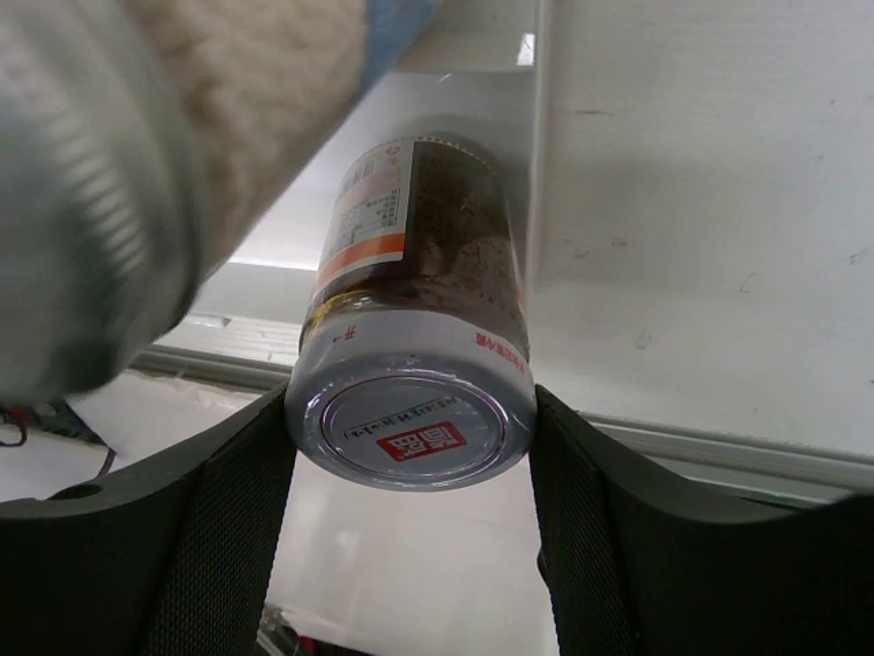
* **the reddish-labelled jar end-to-end length:** 4.2 inches
* **the reddish-labelled jar camera range:** 5.1 inches
* **the reddish-labelled jar width estimate:** 2.2 inches
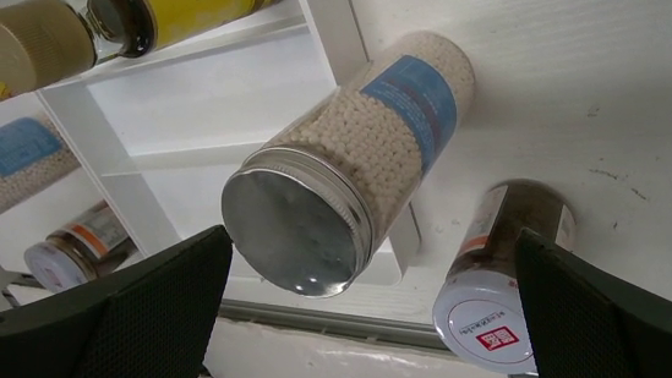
* **the blue-labelled bottle camera range:** 6.9 inches
* **the blue-labelled bottle width estimate:** 2.1 inches
